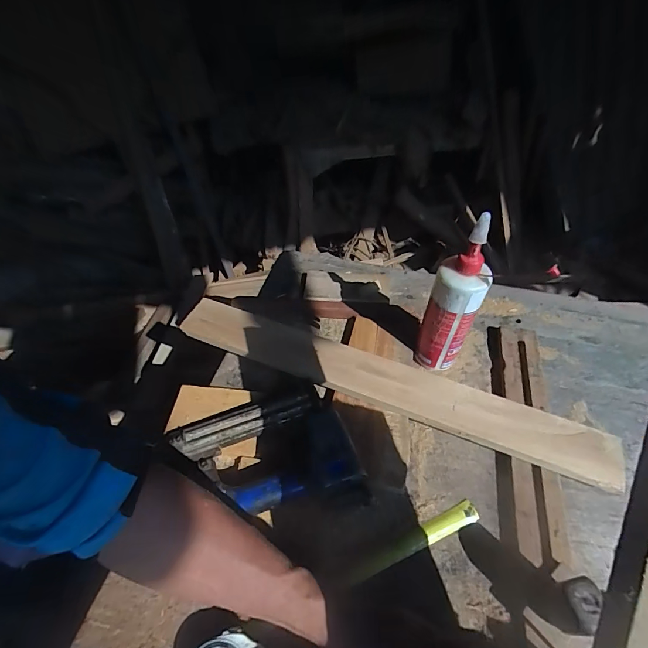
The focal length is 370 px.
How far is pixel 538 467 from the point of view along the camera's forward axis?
45.8 cm

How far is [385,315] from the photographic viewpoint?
0.652 metres

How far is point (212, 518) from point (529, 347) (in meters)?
0.513

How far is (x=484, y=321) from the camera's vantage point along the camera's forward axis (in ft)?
2.095

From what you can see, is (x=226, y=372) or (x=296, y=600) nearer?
(x=296, y=600)

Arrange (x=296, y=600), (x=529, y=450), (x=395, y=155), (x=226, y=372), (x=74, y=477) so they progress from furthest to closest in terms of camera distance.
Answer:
(x=395, y=155), (x=226, y=372), (x=529, y=450), (x=296, y=600), (x=74, y=477)

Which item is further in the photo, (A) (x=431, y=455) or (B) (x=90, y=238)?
(B) (x=90, y=238)

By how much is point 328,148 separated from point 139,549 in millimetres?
1273

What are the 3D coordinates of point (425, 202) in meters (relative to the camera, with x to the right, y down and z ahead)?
(0.442, -0.531, 1.630)

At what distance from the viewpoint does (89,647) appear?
37.2cm

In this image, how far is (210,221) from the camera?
1680 millimetres

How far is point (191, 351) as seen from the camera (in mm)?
1131

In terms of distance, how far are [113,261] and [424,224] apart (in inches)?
54.27

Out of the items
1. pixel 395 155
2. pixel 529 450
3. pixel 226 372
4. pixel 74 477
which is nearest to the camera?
pixel 74 477

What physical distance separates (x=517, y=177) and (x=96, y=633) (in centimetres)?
184.4

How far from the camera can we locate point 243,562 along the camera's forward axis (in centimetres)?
31.4

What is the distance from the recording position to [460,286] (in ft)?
1.477

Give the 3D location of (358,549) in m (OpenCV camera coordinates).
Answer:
(0.038, 0.254, 0.419)

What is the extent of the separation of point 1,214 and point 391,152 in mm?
1542

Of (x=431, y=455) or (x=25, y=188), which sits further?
(x=25, y=188)

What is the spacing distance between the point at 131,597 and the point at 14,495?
0.244 metres

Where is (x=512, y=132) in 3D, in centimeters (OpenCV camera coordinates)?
(73.6, -74.5, 145.3)

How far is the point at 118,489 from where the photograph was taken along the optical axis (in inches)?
11.36
